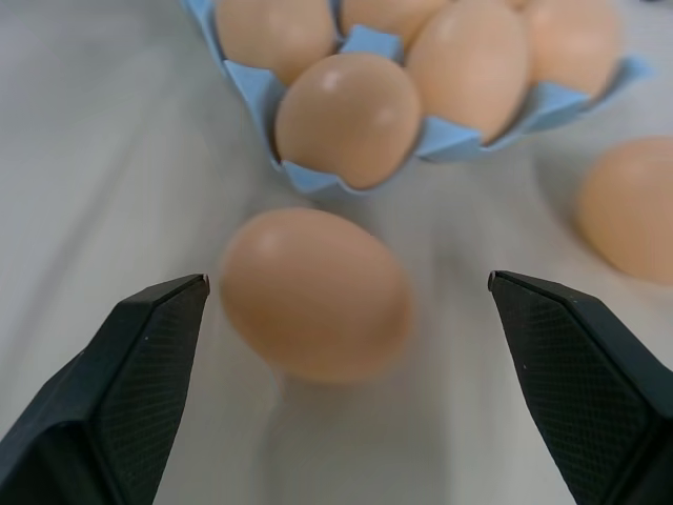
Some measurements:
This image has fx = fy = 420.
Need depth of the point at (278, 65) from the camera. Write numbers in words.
fourteen centimetres
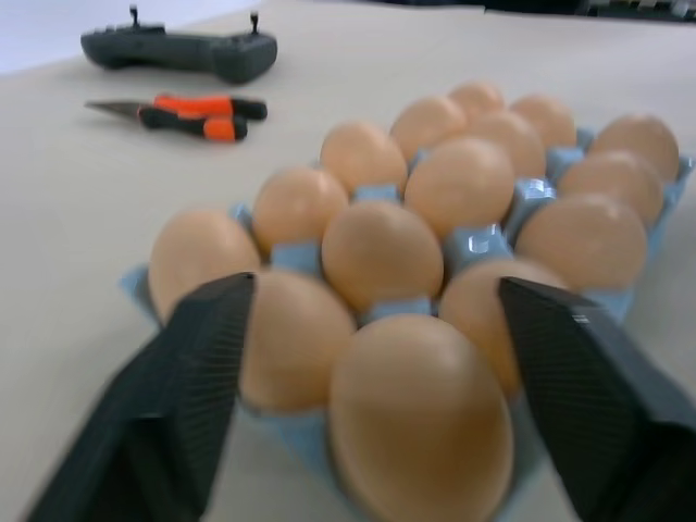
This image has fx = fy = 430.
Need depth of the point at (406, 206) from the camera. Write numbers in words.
seventeen centimetres
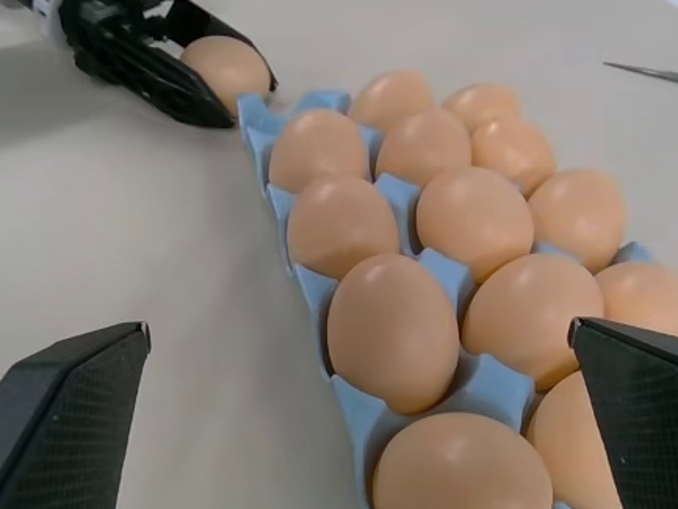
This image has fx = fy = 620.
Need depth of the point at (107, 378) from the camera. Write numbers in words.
eight centimetres
